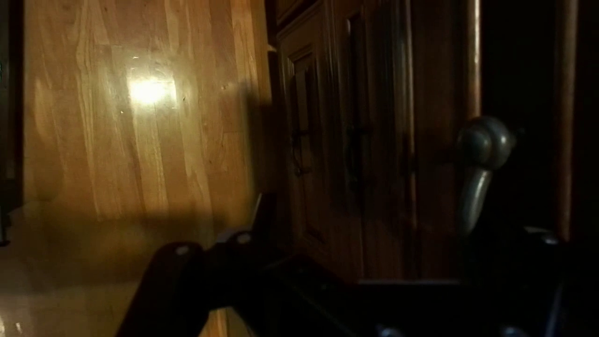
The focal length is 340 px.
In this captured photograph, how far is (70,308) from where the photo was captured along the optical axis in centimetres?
77.9

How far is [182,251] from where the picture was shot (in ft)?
0.348

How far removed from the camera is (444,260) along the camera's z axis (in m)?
0.376

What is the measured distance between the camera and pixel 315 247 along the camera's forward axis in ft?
2.378

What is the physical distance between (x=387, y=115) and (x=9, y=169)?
2.433 ft

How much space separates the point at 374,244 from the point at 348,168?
122mm

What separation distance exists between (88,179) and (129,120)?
0.161 m

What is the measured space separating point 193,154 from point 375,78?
547 mm

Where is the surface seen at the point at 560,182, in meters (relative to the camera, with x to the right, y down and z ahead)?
(0.190, 0.010, 0.253)

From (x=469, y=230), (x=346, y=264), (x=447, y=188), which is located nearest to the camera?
(x=469, y=230)

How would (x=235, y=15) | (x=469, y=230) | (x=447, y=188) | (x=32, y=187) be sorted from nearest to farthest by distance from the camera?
1. (x=469, y=230)
2. (x=447, y=188)
3. (x=32, y=187)
4. (x=235, y=15)

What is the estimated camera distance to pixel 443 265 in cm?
37.8

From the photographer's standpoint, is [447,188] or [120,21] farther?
[120,21]

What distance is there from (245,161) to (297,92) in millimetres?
277

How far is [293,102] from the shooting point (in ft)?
2.414

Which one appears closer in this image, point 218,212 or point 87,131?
point 87,131

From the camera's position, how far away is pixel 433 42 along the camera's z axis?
0.351 meters

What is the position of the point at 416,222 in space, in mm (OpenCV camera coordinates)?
(137, 63, 411)

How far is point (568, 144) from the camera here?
0.804 feet

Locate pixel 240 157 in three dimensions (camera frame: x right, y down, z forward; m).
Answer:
(-0.160, -0.032, 0.898)

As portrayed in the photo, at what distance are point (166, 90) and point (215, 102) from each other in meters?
0.116

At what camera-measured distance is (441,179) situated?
0.364 metres
